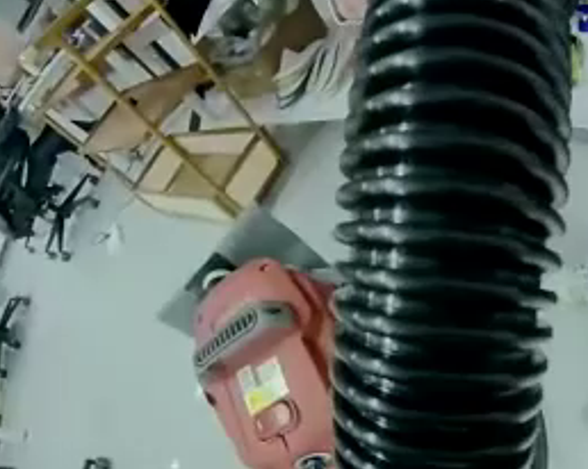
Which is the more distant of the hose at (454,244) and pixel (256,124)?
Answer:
pixel (256,124)
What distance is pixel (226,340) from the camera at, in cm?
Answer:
about 38.7 centimeters
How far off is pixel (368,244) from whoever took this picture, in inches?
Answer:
about 2.4 inches
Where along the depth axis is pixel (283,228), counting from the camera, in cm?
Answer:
about 62.5 centimeters
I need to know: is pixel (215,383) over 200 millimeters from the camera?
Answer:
yes
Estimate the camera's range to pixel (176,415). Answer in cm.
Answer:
about 107.4 centimeters
